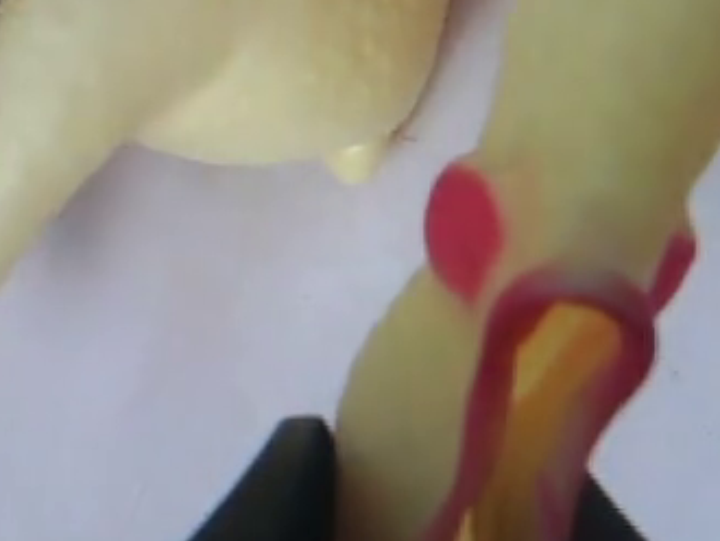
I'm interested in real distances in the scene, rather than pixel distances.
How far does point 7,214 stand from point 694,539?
0.143 m

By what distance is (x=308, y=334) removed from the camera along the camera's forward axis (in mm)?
252

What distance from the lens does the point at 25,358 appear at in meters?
0.291

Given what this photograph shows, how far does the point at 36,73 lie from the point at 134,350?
119mm

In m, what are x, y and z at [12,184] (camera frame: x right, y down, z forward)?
(-0.055, -0.014, 0.172)

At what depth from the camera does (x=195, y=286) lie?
0.873 ft

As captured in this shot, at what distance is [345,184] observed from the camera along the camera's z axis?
0.247 meters

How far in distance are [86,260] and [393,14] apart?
128 mm

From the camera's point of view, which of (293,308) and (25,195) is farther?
(293,308)

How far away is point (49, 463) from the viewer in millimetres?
287

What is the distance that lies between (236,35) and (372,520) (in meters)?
0.101

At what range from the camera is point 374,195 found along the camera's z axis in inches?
9.59

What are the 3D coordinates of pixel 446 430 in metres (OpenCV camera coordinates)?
(0.007, 0.014, 0.093)

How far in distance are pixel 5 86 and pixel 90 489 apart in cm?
14.1

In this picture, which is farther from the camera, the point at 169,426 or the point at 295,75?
the point at 169,426

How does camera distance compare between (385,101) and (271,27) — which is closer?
(271,27)

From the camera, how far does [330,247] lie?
249 mm

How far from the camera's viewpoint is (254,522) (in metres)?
0.090

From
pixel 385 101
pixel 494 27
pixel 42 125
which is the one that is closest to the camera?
pixel 42 125

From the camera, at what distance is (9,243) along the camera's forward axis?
0.176 meters

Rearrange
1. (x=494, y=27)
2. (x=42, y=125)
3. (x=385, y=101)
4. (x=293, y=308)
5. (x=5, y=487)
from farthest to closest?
1. (x=5, y=487)
2. (x=293, y=308)
3. (x=494, y=27)
4. (x=385, y=101)
5. (x=42, y=125)

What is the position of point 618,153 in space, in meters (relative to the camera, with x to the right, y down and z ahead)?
(0.021, -0.009, 0.086)

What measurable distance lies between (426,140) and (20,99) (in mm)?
96
